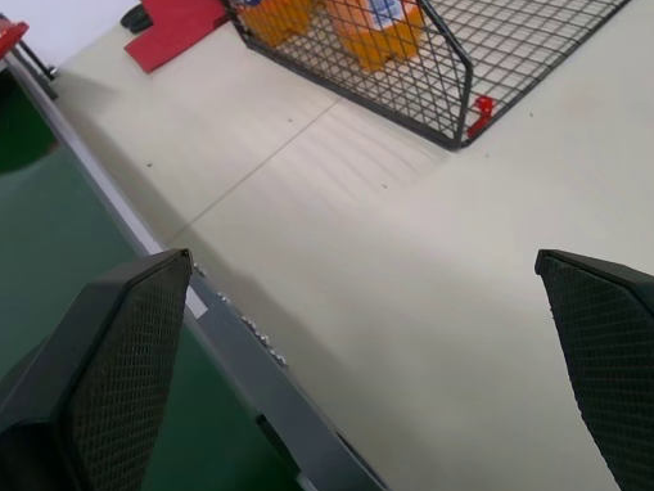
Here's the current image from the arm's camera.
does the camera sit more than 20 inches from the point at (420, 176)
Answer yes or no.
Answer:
No.
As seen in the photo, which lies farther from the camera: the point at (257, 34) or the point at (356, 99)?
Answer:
The point at (257, 34).
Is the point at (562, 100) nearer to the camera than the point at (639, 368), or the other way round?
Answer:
The point at (639, 368).
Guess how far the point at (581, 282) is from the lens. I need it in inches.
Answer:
Approx. 3.6 inches.
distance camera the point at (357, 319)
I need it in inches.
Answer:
Approx. 9.8 inches.
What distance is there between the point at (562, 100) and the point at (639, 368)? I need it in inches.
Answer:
Approx. 9.6 inches.
